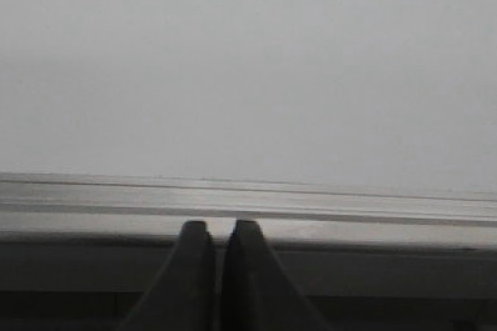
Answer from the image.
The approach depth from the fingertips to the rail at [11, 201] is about 5.3 centimeters.
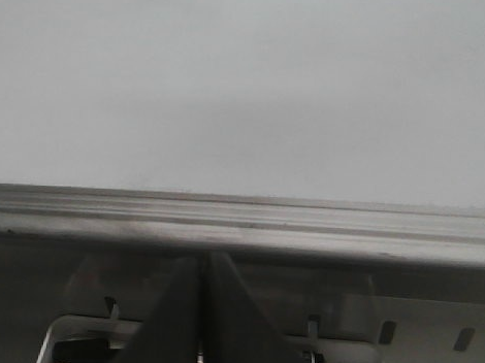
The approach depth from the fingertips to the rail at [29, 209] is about 7.7 centimeters.
